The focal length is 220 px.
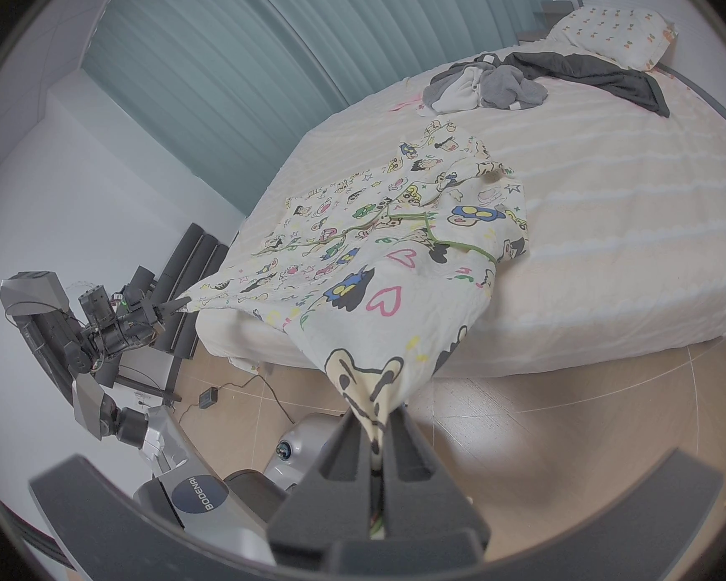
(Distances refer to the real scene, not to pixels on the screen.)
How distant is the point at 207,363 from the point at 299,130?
1.943 m

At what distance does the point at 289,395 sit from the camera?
0.840 m

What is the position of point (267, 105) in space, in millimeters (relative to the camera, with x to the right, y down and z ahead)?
(-749, -1419, 1258)

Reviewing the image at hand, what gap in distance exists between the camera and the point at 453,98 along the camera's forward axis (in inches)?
15.92

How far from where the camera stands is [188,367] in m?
1.551

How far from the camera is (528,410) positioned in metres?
0.417

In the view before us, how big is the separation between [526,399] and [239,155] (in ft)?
8.205

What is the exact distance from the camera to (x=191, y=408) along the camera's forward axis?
1.240 meters

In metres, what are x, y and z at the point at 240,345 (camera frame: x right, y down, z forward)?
(-0.316, 0.143, 0.507)

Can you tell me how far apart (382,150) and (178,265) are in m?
2.085

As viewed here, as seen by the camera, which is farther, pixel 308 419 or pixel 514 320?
pixel 308 419

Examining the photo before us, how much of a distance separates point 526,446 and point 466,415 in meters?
0.181

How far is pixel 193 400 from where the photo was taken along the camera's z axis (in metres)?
1.268

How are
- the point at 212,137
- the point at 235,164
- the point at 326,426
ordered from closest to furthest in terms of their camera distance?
the point at 326,426, the point at 212,137, the point at 235,164

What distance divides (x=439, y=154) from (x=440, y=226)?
0.300 metres

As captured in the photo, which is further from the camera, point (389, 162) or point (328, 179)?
point (328, 179)

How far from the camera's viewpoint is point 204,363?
1.411 meters

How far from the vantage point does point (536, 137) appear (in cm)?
26.4

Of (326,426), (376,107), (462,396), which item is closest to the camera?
(326,426)

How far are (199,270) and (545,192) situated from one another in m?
2.419

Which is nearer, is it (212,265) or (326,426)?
(326,426)

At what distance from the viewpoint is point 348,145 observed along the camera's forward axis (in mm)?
675

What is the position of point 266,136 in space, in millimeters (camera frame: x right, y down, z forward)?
(-831, -1296, 1501)
